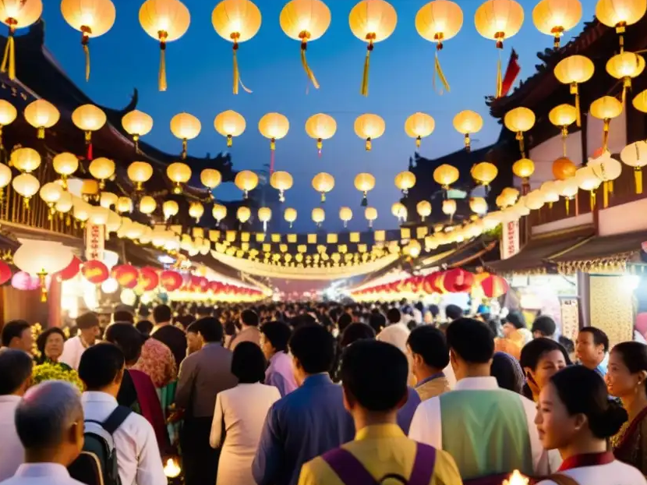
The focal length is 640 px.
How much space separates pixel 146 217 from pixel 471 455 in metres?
25.5

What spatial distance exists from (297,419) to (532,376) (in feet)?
7.70

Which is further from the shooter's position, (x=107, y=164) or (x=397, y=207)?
(x=397, y=207)

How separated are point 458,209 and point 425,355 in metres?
32.7

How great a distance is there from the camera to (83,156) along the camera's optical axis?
57.0 feet

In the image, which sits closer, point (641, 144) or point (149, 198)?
point (641, 144)

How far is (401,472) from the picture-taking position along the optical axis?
219 cm

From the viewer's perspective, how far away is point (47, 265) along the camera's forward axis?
1002 cm

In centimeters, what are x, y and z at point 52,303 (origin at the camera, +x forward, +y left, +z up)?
(1695, 714, -162)

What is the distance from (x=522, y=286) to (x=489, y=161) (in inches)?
175

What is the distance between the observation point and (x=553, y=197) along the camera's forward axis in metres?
11.5

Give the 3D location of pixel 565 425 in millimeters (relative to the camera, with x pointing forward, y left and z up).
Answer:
(2468, -943, -712)

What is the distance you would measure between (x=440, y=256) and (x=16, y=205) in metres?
17.7

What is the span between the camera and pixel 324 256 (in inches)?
1672

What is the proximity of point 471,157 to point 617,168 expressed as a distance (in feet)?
81.5

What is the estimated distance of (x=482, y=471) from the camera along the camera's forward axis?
10.7 ft

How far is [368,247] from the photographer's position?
50051 millimetres

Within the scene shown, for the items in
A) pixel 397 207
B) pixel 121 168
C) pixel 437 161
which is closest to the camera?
pixel 397 207

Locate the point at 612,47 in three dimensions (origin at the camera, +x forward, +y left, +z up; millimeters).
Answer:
(12796, -5783, 3907)

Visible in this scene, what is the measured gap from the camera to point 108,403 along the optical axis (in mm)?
3443

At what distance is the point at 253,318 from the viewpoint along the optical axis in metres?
9.92

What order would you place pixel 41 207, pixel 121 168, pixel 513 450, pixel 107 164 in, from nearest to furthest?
pixel 513 450, pixel 107 164, pixel 41 207, pixel 121 168

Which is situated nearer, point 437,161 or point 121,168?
point 121,168
